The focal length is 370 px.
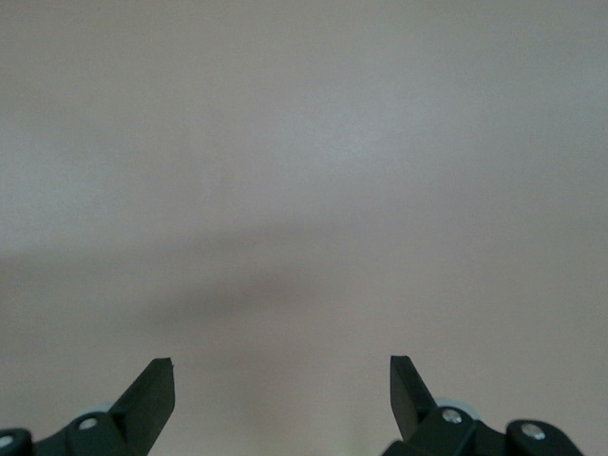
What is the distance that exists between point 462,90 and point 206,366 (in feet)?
2.076

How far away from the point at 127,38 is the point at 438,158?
52.8 cm

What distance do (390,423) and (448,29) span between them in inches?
26.50

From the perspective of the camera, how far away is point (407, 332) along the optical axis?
640 millimetres

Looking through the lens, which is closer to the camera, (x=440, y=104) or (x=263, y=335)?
(x=440, y=104)

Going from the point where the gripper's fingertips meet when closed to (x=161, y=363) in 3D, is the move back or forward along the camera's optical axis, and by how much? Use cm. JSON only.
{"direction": "back", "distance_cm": 2.4}

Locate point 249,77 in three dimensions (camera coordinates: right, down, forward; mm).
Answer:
(-90, -240, 578)

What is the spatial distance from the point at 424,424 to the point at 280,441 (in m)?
0.661

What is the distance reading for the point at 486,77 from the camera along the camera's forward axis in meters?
0.577

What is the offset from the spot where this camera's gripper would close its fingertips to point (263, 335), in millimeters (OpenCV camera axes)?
(-64, 126, 478)

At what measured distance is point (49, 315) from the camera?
2.088 feet

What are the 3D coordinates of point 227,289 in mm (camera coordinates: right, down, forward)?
(-135, 102, 630)

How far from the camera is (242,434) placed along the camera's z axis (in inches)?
26.40

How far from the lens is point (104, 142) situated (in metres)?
0.593

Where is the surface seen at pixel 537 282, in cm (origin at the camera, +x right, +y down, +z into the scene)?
(39.7, 9.1, 62.6)

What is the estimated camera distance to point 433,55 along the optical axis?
0.572 metres

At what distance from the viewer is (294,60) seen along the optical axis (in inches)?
22.62

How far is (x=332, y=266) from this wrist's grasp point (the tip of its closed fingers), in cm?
46.4

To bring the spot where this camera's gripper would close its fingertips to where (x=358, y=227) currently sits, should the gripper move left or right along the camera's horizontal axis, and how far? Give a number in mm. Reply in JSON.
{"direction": "right", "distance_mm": 98}

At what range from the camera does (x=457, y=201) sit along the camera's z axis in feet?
1.991

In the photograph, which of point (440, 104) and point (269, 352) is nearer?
point (440, 104)

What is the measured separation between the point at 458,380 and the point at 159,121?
0.677 metres

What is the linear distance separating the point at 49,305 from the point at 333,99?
23.56 inches

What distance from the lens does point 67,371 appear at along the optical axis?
0.651 metres
